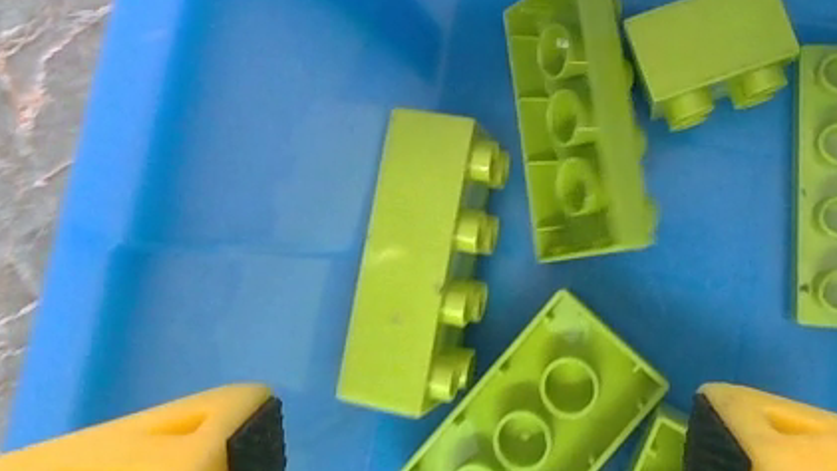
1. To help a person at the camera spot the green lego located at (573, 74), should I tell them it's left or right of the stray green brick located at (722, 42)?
Left
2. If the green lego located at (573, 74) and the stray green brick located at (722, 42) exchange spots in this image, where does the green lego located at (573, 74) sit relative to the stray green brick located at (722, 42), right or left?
Right
